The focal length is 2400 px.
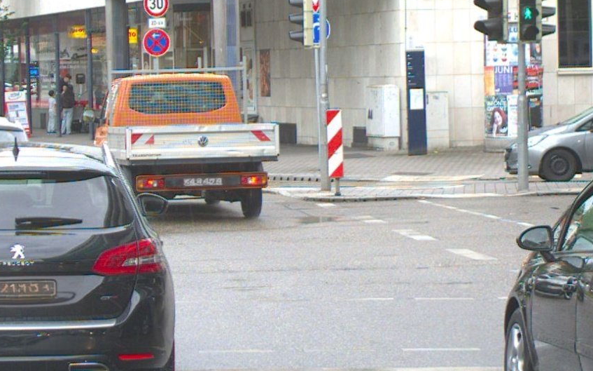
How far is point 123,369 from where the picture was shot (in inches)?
493

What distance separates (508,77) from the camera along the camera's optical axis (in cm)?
4996

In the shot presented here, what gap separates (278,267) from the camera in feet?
79.1

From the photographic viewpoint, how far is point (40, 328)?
12.5 metres

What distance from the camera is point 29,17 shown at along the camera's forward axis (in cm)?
7542

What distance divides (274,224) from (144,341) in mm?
18555

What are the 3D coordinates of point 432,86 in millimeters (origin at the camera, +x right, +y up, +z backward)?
(2797, 2026, -49741)

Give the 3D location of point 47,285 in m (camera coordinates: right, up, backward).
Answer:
(-1.30, -0.52, -12.52)

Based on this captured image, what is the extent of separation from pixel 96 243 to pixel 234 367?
316 cm

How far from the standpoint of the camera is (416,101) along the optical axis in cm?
5131

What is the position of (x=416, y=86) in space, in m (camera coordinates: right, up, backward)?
(2.55, 2.08, -51.30)

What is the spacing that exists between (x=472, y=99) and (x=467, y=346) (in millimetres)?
35031

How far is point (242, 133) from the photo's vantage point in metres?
30.7

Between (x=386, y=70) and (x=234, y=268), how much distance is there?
30.1m

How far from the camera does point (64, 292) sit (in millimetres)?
12459

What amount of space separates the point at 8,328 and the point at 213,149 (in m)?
18.2

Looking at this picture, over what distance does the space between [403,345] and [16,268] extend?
505 cm

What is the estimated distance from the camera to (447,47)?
163 feet
